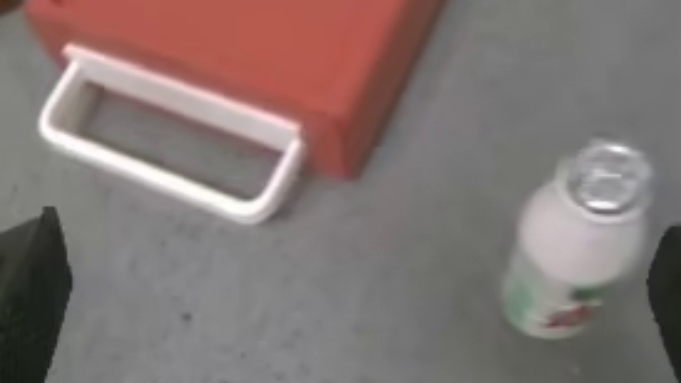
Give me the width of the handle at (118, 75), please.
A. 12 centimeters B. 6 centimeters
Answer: B
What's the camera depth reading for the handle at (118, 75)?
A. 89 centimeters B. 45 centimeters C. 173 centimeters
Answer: B
